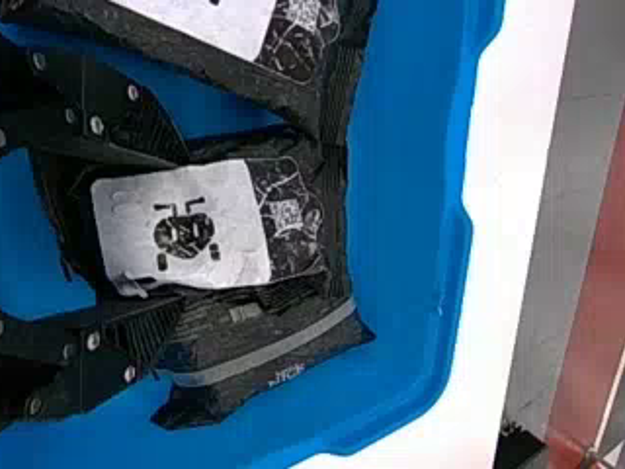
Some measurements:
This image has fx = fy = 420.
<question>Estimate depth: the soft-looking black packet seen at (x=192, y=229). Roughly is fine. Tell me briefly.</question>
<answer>18 centimetres.</answer>
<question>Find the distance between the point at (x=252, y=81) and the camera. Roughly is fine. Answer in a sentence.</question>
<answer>That's 17 centimetres.</answer>
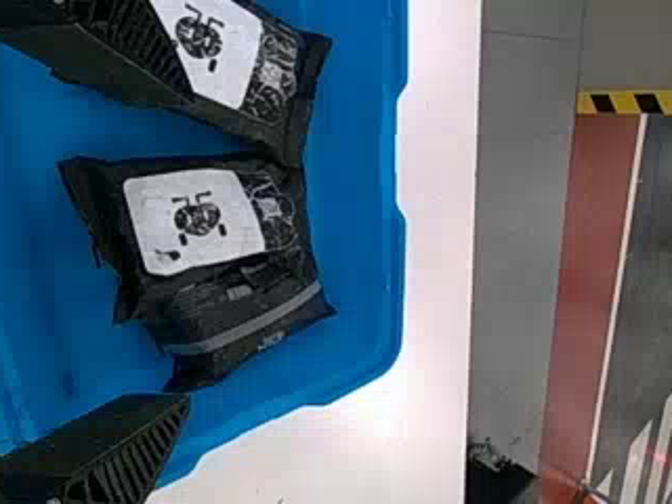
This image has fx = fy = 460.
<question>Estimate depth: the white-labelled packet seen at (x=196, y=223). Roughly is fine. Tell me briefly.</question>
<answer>25 centimetres.</answer>
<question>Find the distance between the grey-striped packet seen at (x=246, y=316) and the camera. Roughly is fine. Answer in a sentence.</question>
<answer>That's 29 centimetres.</answer>
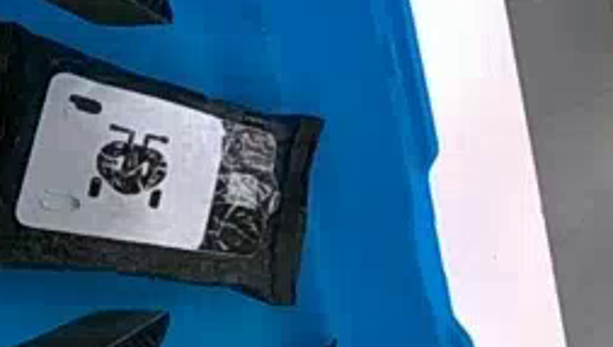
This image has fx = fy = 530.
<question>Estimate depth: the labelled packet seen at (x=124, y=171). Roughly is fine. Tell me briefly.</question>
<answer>21 centimetres.</answer>
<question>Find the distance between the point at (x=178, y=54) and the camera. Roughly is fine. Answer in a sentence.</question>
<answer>That's 26 centimetres.</answer>
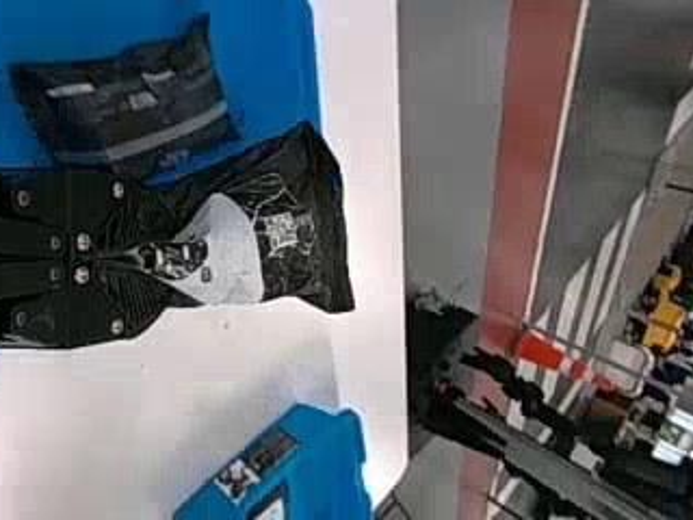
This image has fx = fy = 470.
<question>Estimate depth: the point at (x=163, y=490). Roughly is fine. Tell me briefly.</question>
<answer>45 centimetres.</answer>
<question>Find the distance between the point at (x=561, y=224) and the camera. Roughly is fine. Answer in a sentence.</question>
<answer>That's 387 centimetres.</answer>
